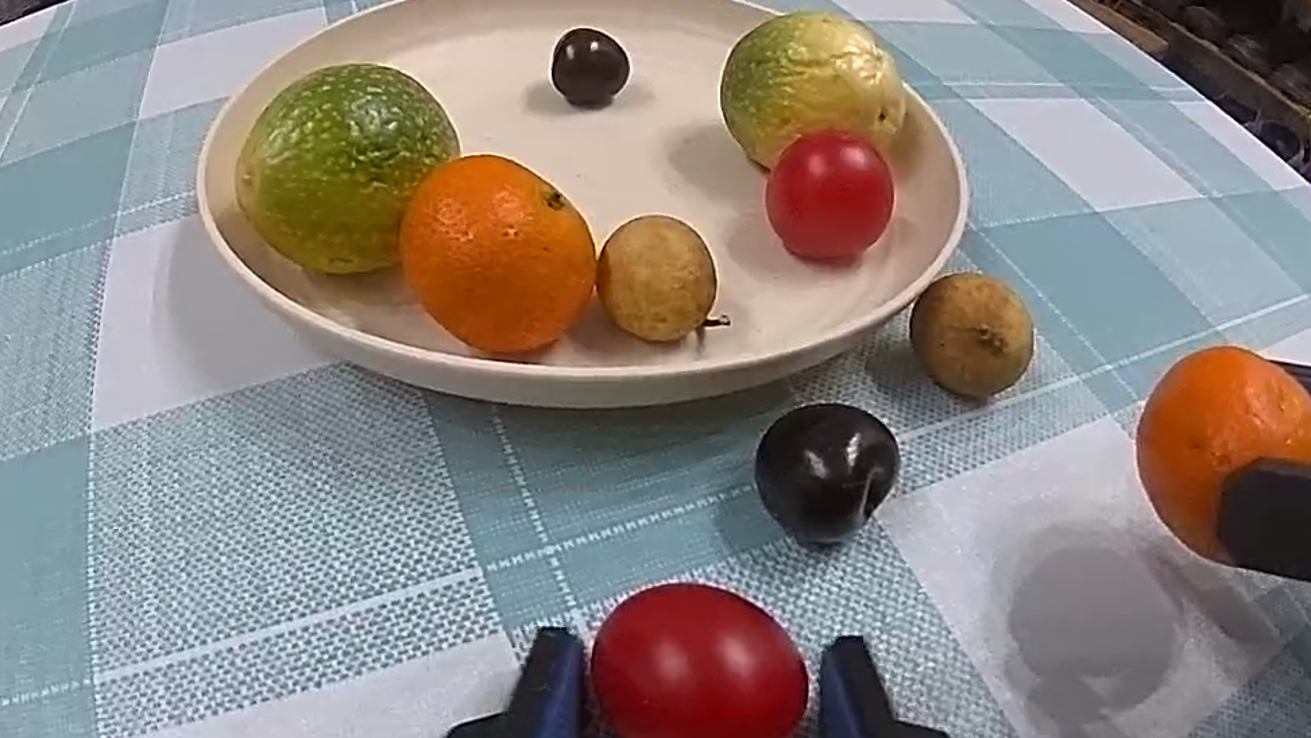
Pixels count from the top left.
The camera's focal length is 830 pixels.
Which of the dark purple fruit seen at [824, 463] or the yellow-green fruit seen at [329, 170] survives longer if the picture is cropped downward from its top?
The dark purple fruit

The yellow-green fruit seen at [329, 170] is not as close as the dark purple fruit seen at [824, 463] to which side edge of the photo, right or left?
Right

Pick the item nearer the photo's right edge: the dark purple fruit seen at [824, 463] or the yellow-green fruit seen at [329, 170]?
The dark purple fruit

